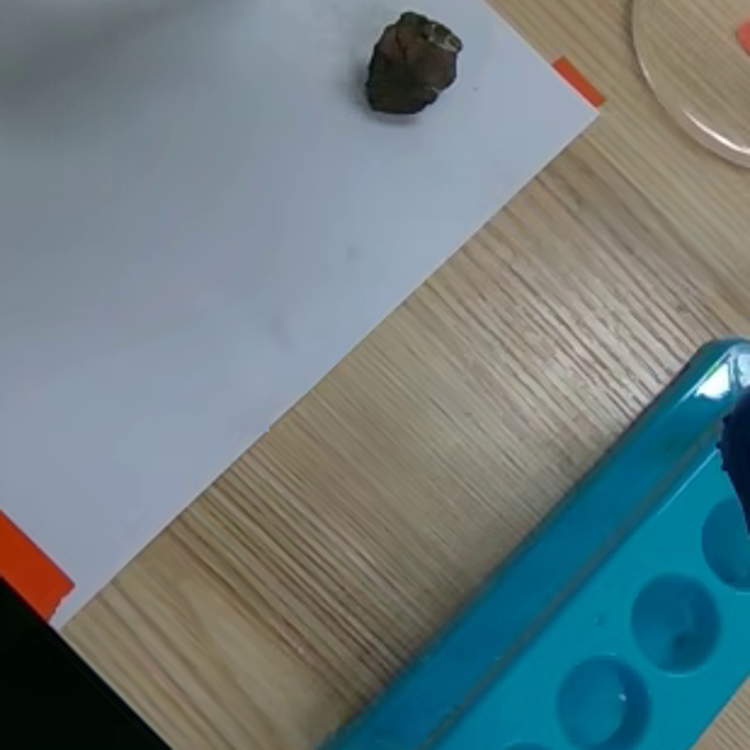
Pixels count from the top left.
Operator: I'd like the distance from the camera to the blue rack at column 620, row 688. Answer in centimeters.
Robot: 21.2cm
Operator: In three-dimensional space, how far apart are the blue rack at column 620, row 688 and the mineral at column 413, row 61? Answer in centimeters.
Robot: 17.3cm
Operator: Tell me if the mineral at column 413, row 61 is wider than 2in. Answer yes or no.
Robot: no
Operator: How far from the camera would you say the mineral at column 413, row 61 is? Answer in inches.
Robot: 10.4in
